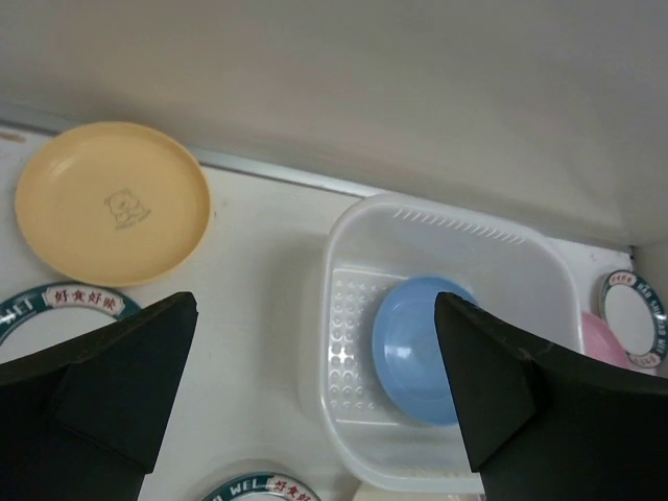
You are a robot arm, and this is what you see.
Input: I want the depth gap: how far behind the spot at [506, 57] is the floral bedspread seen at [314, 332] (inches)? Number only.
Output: floral bedspread not found
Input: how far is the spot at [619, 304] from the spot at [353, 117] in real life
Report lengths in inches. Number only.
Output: 24.9
